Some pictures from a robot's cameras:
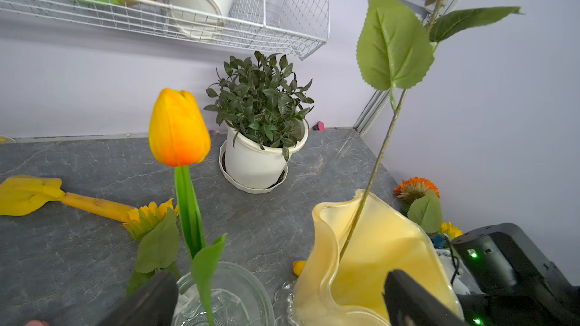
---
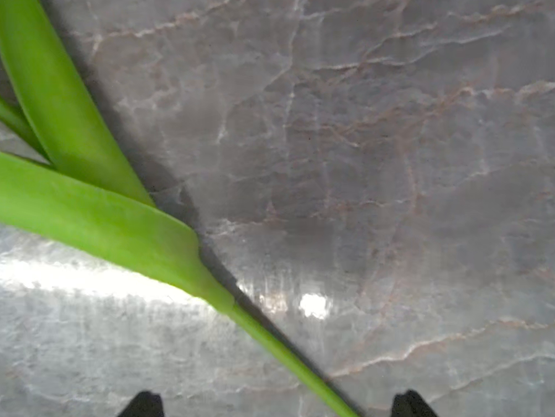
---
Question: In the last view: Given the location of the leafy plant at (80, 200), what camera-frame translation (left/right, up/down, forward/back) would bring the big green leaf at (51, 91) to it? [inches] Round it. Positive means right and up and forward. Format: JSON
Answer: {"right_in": 0, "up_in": -1, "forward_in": 0}

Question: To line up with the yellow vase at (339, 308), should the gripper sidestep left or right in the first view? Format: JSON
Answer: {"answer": "right"}

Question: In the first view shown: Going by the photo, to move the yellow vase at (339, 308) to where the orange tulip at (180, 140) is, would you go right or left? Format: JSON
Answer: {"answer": "left"}

